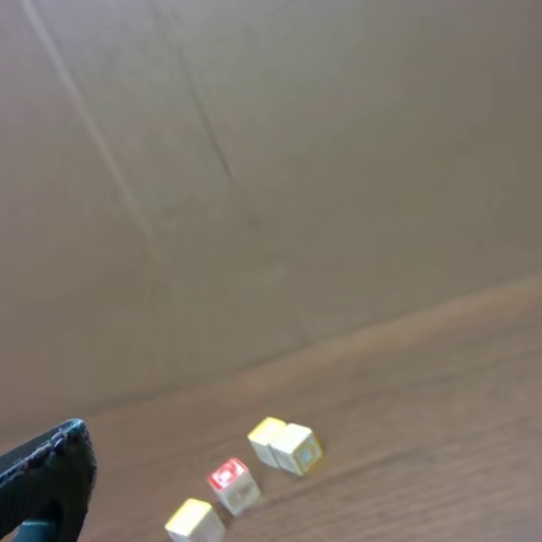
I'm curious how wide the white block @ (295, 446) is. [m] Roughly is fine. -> 0.04 m
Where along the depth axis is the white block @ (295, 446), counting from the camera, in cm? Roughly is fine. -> 43 cm
